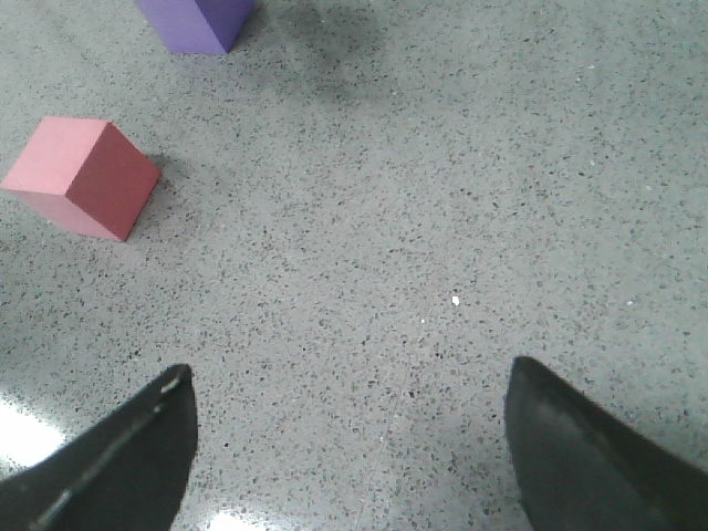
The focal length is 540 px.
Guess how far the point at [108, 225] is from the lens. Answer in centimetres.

37.0 cm

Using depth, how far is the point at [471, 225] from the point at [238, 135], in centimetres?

19.0 cm

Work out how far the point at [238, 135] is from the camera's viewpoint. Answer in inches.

15.9 in

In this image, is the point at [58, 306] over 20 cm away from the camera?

Yes

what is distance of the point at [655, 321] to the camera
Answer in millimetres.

263 mm

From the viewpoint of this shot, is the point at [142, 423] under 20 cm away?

Yes

